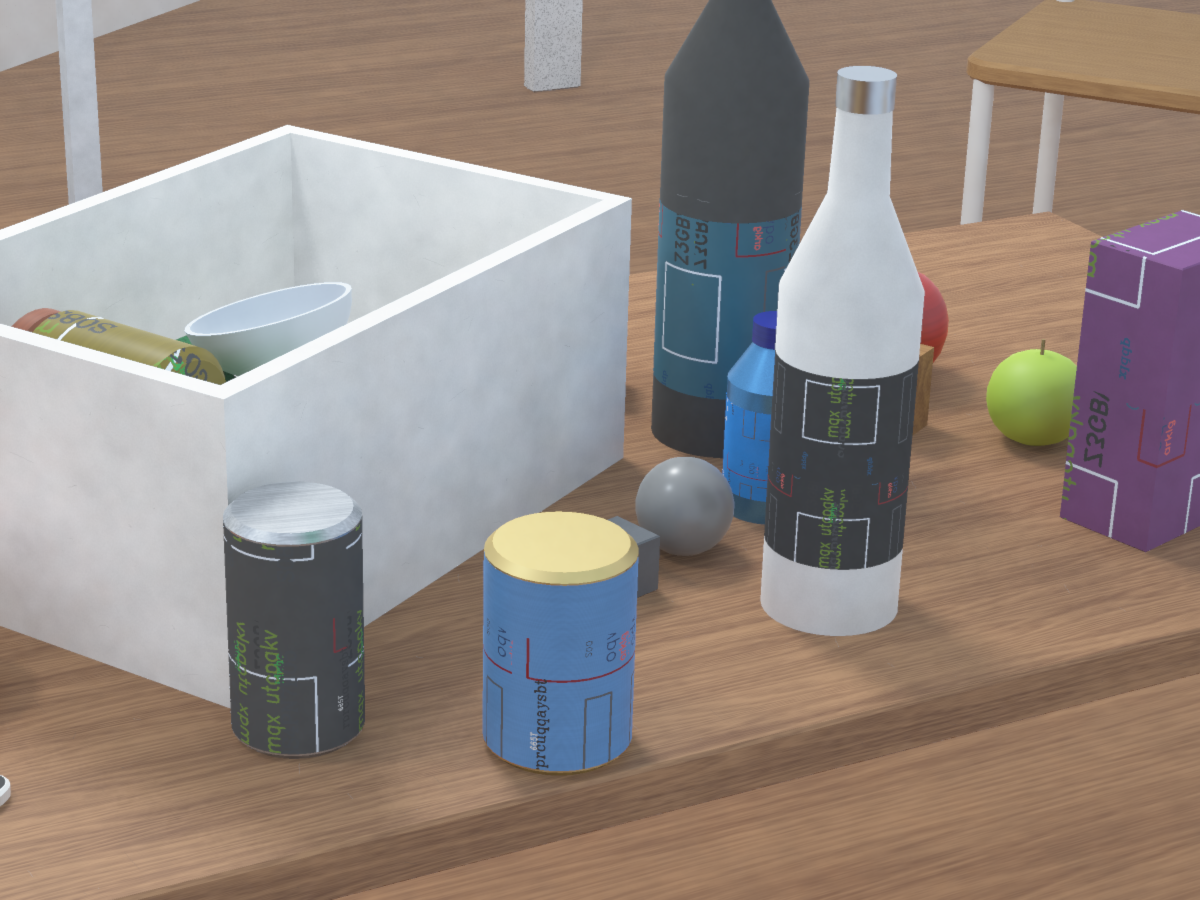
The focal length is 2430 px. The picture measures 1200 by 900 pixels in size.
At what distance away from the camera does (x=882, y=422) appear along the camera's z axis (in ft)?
4.158

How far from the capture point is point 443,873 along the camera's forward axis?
2.229m

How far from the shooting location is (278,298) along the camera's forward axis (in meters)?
1.415

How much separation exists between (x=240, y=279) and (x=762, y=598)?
42.7 centimetres

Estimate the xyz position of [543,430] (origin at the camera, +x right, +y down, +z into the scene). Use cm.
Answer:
(-3.3, -1.1, 142.8)

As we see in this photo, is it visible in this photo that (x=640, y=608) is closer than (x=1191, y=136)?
Yes

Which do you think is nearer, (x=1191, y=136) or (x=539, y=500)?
(x=539, y=500)

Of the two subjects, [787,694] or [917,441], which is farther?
[917,441]

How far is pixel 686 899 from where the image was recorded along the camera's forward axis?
2.201 meters

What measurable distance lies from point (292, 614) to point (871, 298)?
33.6 cm

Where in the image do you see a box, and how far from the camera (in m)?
[1138, 387], 1.390 m

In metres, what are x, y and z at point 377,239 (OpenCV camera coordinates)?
(-0.142, -0.134, 1.553)

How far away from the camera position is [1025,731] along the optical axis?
2.493 m

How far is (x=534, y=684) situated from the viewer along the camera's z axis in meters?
1.152

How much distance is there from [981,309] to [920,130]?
2768 mm

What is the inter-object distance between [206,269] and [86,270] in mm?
111

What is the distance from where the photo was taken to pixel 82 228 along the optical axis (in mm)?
1412

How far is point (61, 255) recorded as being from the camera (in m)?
1.402
